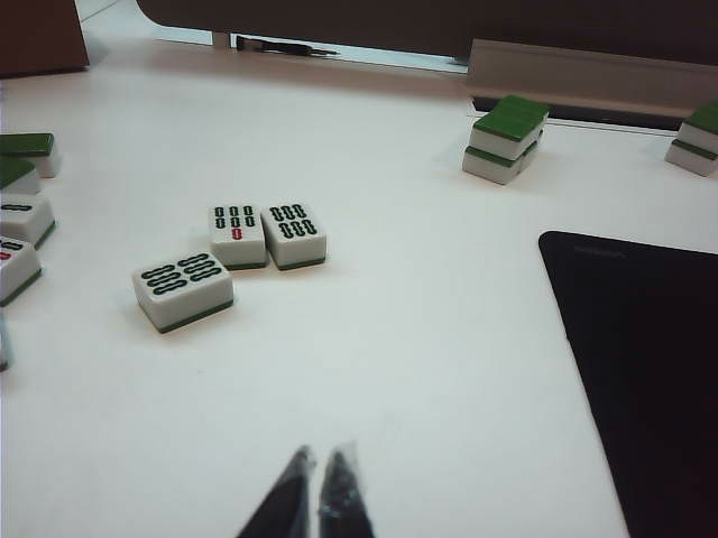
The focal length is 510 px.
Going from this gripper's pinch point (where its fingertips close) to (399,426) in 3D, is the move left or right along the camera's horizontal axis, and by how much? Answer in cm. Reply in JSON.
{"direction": "right", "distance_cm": 2.4}

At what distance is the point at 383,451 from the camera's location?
232mm

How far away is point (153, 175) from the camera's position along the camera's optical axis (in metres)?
0.416

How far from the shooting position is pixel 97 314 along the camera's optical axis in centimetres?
28.6

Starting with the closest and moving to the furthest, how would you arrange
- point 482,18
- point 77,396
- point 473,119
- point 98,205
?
point 77,396 → point 98,205 → point 473,119 → point 482,18

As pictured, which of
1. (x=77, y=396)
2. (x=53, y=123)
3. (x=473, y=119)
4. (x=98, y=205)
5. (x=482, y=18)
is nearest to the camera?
(x=77, y=396)

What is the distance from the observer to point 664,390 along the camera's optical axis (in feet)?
0.895

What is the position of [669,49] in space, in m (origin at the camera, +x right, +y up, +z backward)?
(0.390, 0.287, -0.663)

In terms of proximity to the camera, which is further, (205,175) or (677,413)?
(205,175)

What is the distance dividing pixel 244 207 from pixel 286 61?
0.422 meters

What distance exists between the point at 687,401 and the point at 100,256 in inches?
13.87

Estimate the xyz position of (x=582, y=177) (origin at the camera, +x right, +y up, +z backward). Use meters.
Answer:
(0.202, 0.088, -0.483)

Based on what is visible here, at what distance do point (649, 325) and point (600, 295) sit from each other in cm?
3.4

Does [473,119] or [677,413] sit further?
[473,119]

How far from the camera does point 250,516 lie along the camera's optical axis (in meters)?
0.203

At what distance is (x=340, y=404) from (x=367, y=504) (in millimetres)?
52

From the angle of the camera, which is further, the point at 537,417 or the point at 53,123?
the point at 53,123

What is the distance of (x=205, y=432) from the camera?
23.2cm

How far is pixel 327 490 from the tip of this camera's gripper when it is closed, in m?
0.131

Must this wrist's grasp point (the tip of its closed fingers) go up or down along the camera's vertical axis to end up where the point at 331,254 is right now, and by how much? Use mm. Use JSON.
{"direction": "up", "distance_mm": 49}

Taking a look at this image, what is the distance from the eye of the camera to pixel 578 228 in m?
0.408

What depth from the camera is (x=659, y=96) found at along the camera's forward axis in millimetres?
671

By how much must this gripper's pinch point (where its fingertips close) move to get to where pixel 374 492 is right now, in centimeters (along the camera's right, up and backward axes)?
(1.2, -5.6, -12.1)

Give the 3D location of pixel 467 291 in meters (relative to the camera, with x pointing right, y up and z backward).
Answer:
(0.064, -0.014, -0.329)

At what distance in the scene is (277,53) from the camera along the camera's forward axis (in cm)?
71.7

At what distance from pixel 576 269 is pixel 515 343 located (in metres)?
0.096

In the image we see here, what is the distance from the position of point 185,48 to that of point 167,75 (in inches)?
4.40
